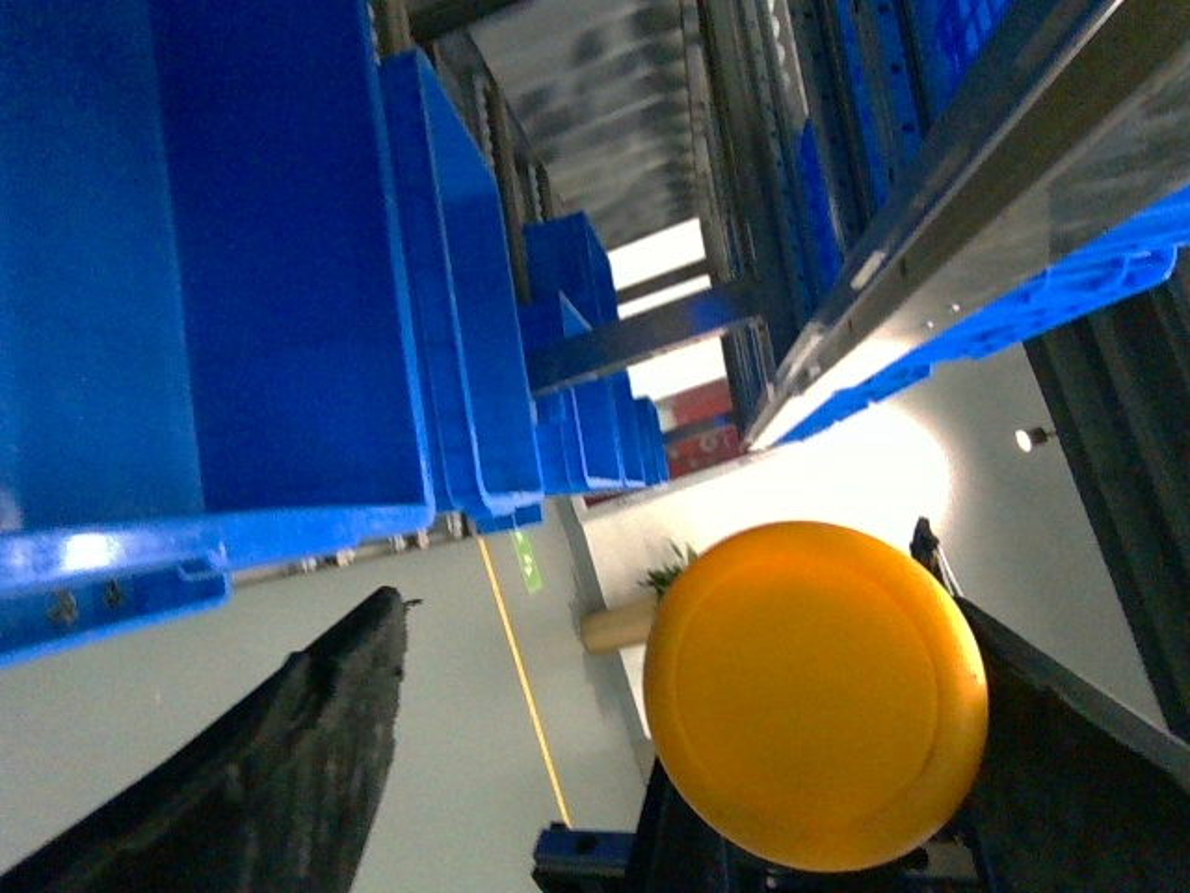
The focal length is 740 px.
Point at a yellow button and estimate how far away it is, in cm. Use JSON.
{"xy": [815, 689], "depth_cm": 8.6}
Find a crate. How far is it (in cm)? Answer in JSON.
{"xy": [212, 417], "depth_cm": 52.5}
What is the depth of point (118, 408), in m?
0.460
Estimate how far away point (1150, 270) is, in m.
0.559
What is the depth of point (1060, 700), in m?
0.077
